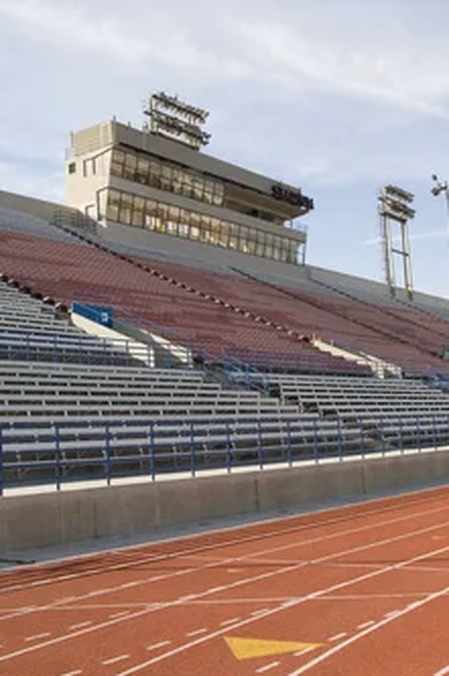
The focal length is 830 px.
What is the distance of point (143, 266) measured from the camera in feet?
144

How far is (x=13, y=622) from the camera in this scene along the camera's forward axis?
29.0 ft

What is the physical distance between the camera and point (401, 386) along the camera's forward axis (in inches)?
1449

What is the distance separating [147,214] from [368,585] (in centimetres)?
4299

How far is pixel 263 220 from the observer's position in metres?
62.1

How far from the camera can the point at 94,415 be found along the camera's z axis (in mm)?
19843

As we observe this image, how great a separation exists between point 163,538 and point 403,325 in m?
43.1

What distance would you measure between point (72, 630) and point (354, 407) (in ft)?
73.5

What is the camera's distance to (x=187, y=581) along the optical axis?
11.0m

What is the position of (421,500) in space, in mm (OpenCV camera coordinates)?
(4875, 4030, 21083)

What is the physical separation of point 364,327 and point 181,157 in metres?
16.5

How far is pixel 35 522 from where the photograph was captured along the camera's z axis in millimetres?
13682

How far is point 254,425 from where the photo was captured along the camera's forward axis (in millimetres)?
23355

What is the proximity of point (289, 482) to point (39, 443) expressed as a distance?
624 cm

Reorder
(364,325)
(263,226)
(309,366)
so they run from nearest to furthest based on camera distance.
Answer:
(309,366), (364,325), (263,226)

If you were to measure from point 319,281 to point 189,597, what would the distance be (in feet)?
182

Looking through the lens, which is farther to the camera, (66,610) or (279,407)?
(279,407)

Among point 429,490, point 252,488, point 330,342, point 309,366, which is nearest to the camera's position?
point 252,488

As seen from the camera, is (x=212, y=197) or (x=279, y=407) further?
(x=212, y=197)

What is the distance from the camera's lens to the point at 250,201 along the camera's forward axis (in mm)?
61225

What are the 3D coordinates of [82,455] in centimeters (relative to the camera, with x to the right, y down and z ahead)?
(-304, 251, 1767)

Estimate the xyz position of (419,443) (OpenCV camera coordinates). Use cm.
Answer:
(624, 338, 2721)

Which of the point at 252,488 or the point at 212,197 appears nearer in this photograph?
the point at 252,488
